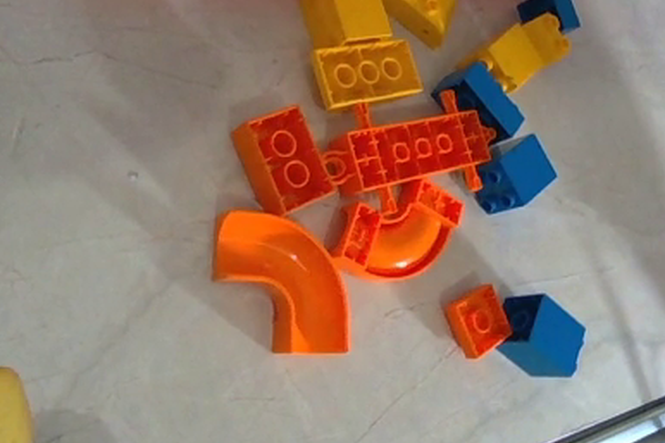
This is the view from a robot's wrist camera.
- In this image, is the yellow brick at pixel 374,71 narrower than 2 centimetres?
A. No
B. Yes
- A
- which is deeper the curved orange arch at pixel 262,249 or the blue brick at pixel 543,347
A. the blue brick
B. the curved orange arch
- A
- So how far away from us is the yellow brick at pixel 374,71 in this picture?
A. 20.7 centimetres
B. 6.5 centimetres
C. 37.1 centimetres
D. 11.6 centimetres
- C
